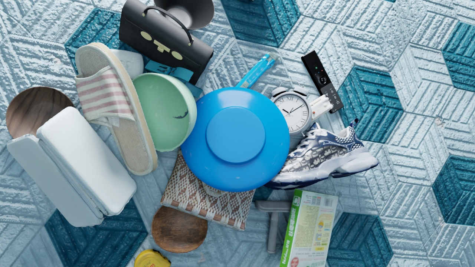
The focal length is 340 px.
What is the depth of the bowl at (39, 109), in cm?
64.0
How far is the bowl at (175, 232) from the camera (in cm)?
69.6
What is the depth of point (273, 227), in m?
0.718
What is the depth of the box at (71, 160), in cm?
63.1
